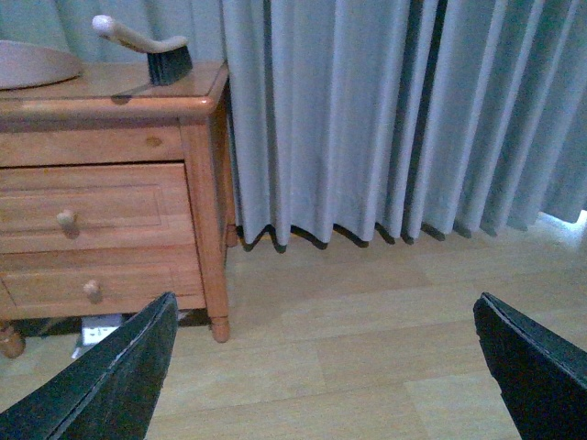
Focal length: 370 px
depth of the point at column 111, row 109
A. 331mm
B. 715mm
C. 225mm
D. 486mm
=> D
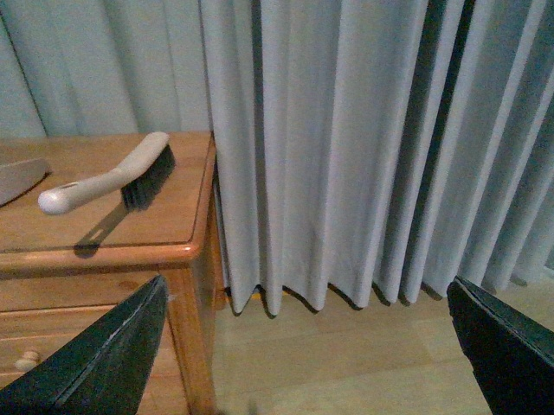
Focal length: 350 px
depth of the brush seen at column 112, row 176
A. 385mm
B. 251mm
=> A
